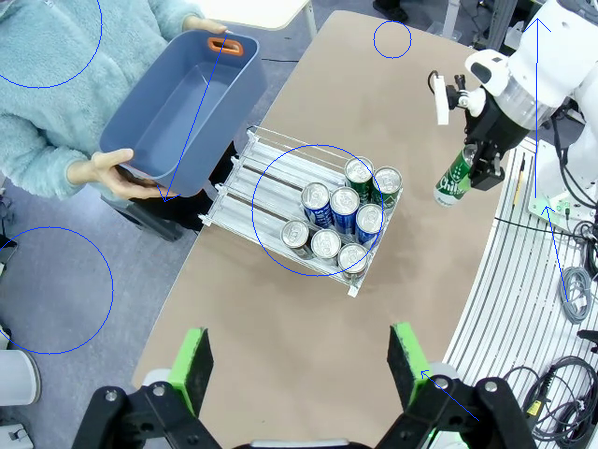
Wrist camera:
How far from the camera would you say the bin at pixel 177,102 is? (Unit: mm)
599 millimeters or so.
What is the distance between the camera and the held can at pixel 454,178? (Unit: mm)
Roughly 514 millimeters from the viewpoint.
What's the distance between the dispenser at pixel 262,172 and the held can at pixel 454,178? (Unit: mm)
Straight line: 428 millimeters.
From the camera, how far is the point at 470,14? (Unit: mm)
1878 millimeters, roughly.
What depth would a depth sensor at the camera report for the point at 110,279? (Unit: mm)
That's 1721 millimeters.
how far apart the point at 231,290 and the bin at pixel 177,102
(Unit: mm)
Best guess: 406 millimeters.
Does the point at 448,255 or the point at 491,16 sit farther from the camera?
The point at 491,16 sits farther back.
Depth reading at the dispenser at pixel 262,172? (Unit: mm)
I'd estimate 766 millimeters.
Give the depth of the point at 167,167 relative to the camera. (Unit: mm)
559 millimeters, roughly.
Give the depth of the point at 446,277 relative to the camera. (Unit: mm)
Somewhere near 646 millimeters.
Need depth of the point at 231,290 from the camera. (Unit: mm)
708 millimeters from the camera.
